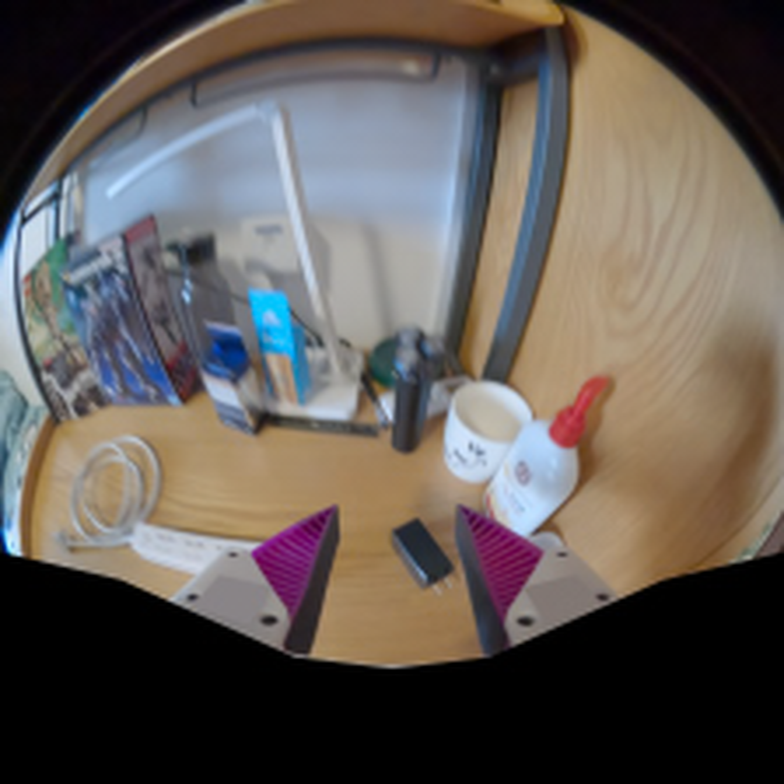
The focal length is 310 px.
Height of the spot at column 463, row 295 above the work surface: 11.7 centimetres
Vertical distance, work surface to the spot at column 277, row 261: 18.1 centimetres
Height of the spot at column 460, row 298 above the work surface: 11.1 centimetres
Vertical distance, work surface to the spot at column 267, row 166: 33.4 centimetres
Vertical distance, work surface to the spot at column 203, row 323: 14.5 centimetres
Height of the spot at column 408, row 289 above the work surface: 10.5 centimetres
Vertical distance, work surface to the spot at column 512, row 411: 7.8 centimetres
